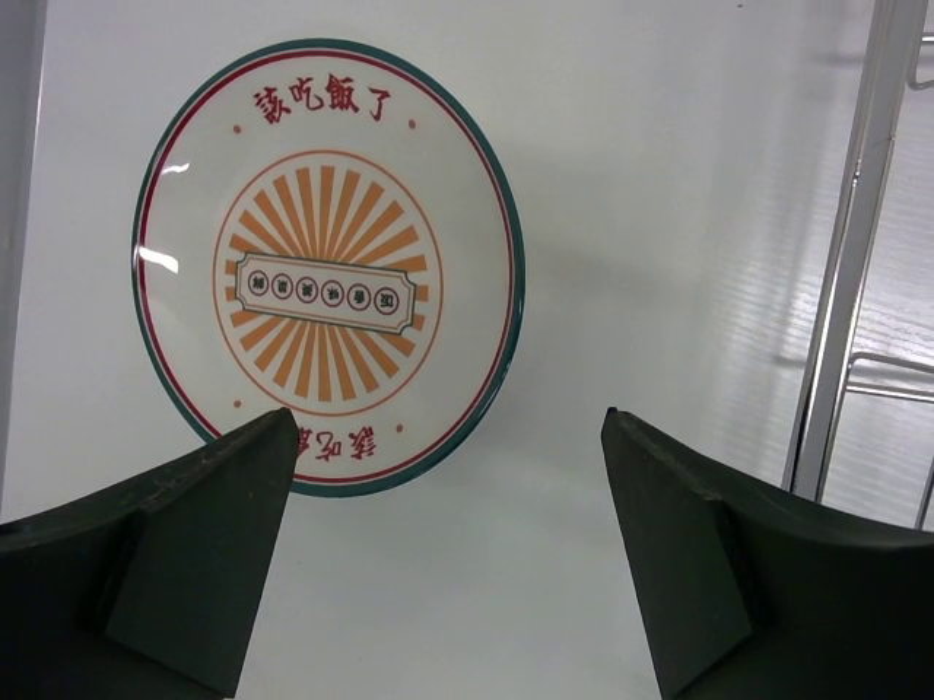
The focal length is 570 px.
What left-right shift would put the TCP in line with the rack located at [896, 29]? Answer: Compared with the fingertips, the rack sits off to the side by 0.152 m right.
Looking down the gripper's axis, how far ahead of the tips is the rack? Answer: Ignoring sideways offset, the rack is ahead of the fingertips along the gripper's axis by 0.125 m.
